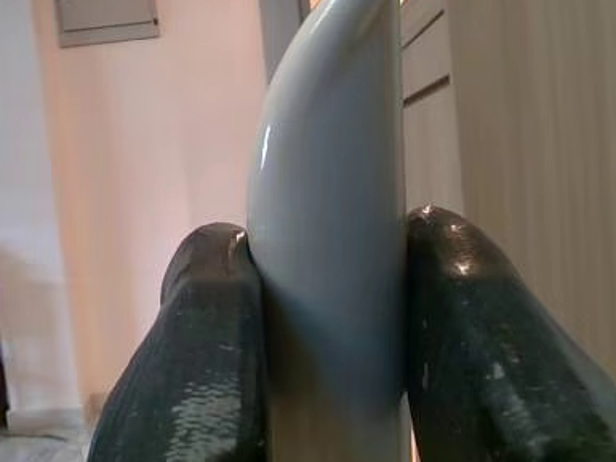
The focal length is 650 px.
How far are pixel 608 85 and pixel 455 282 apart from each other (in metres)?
0.90

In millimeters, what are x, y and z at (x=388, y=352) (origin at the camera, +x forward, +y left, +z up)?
(83, -10, -15)

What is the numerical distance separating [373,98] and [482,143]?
81.9 centimetres

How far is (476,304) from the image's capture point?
0.230ft

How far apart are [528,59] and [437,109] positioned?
13.2cm

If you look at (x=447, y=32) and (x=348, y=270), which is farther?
(x=447, y=32)

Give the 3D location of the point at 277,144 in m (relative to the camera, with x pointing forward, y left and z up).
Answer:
(0.078, 0.004, 0.010)

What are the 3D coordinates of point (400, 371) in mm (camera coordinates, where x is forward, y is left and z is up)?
(85, -12, -18)

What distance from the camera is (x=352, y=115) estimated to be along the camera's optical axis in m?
0.08

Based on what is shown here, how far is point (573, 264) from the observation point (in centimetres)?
88.3

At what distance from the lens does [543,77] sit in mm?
865

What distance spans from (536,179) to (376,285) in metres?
0.84

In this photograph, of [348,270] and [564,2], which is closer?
[348,270]

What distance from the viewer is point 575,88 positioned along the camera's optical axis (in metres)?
0.87

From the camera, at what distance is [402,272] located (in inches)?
3.20

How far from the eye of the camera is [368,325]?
3.20 inches

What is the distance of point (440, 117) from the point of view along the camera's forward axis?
3.022 feet

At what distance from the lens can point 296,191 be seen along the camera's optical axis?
79 millimetres

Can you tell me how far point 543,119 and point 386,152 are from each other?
0.85m

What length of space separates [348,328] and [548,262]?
0.85 meters
